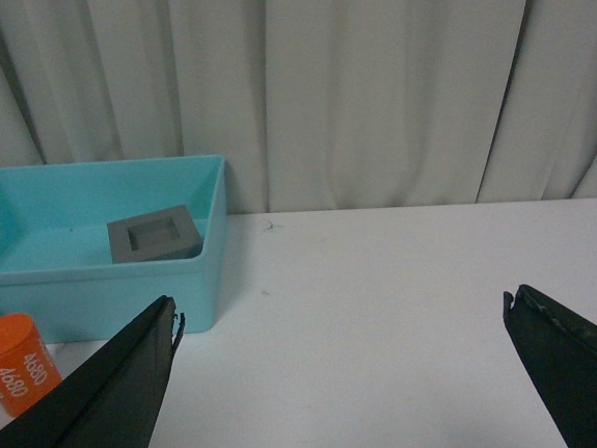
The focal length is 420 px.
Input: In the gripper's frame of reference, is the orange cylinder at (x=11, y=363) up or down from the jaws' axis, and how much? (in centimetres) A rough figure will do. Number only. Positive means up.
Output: -20
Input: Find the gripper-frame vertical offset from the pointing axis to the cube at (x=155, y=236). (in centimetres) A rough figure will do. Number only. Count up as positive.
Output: -19
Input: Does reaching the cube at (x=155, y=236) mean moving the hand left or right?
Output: left
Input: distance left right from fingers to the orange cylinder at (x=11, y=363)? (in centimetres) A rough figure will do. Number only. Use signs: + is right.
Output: -23
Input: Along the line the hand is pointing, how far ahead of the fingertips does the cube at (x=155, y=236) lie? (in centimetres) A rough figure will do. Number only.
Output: 31
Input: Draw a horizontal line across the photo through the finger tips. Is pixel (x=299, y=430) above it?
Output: no
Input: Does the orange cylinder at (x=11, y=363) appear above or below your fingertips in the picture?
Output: below
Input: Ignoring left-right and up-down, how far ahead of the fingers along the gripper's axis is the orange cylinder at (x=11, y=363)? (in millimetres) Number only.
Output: 139
